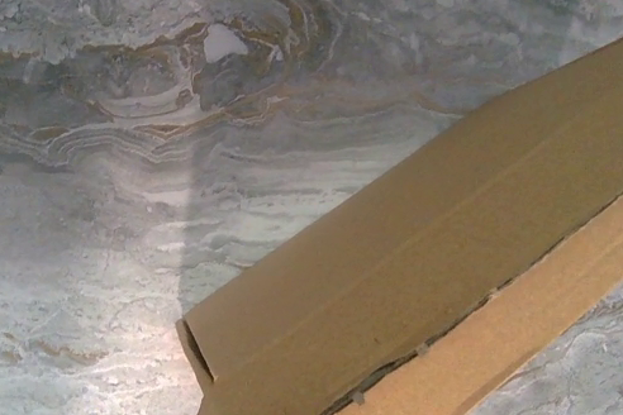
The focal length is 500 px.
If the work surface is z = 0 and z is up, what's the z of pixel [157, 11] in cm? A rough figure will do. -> 0
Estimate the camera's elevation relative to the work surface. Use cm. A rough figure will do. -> 25
